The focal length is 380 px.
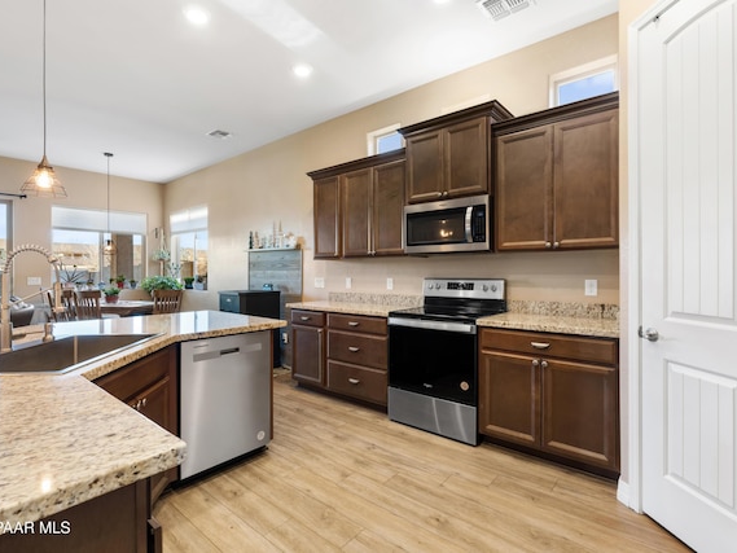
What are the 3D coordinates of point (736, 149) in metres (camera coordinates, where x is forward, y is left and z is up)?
(1.55, -1.44, 0.50)

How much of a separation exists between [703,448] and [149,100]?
4921mm

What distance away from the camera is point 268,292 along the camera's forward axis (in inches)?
185

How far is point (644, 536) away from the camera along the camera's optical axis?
181 centimetres

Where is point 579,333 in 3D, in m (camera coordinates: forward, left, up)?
(2.29, -1.23, -0.33)

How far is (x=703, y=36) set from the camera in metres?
1.66

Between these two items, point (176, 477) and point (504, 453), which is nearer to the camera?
point (176, 477)

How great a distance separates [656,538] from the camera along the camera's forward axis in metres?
1.80

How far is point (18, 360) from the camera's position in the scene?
150cm

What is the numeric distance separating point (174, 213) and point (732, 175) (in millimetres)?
7438

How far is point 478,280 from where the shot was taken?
324 cm

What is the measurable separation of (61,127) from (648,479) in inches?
246

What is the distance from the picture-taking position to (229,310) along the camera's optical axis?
14.9 feet

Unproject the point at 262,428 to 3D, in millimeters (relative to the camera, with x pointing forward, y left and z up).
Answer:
(2490, 700, -993)

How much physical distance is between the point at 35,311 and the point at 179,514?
5250 millimetres

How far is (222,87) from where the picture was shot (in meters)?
3.60

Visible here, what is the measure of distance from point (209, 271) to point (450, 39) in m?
4.90

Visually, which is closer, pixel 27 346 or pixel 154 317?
pixel 27 346

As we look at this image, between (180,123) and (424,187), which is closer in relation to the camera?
(424,187)

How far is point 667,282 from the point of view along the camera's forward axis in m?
1.83

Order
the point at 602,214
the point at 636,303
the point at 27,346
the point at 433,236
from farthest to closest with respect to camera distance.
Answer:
the point at 433,236, the point at 602,214, the point at 636,303, the point at 27,346

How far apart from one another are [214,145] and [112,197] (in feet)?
8.94

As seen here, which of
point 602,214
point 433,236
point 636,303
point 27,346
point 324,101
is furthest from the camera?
point 324,101
